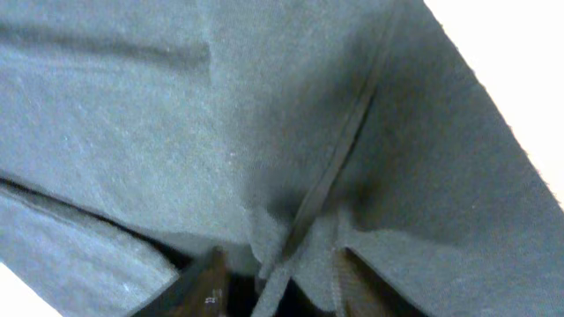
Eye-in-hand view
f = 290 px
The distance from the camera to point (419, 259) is 4.4 in.
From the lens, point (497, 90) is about 3.7 in away.
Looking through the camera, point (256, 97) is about 4.5 in away.
